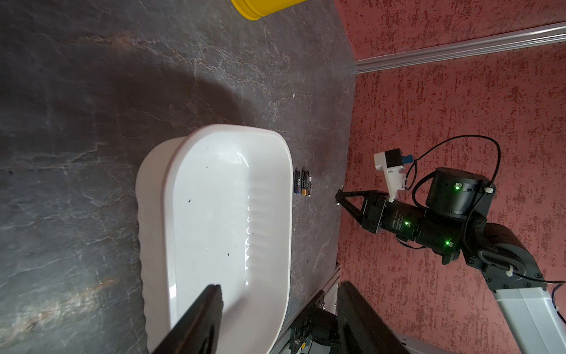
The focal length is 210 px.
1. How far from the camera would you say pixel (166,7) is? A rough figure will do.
About 0.17 metres
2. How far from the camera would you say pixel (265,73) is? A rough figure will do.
About 0.30 metres
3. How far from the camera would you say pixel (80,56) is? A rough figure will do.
About 0.13 metres
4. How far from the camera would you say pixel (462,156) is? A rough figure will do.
About 0.66 metres
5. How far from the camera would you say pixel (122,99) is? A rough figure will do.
About 0.15 metres
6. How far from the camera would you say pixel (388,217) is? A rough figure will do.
About 0.37 metres
